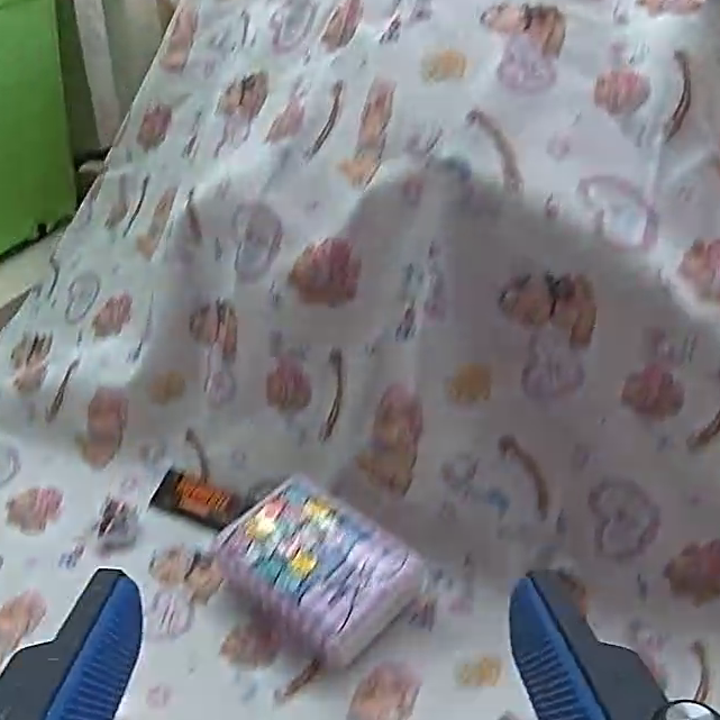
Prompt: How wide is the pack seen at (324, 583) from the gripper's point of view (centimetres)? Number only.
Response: 7.5

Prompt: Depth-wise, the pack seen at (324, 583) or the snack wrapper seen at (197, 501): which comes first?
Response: pack

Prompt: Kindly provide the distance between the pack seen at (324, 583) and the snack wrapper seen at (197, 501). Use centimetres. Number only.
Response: 9.6

